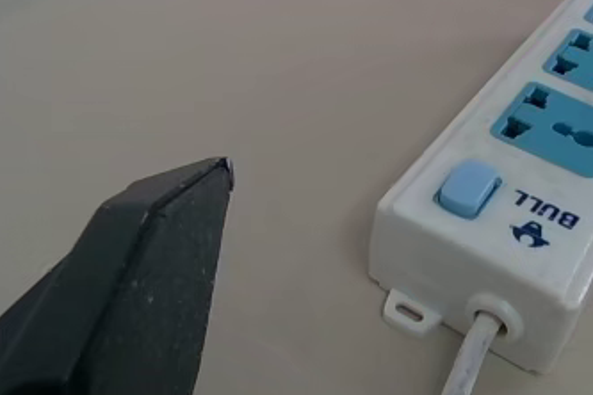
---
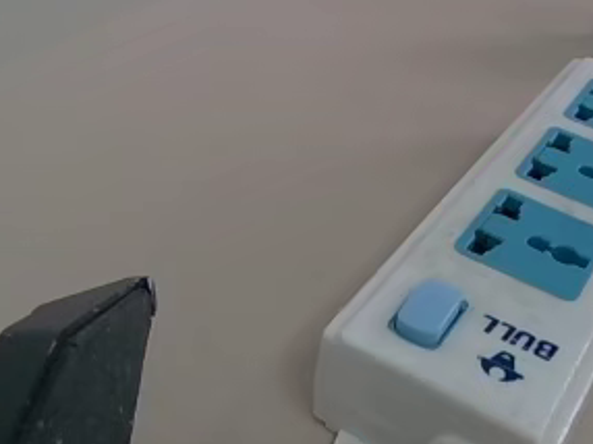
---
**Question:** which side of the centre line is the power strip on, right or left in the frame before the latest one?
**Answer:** right

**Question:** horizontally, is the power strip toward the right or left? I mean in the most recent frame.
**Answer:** right

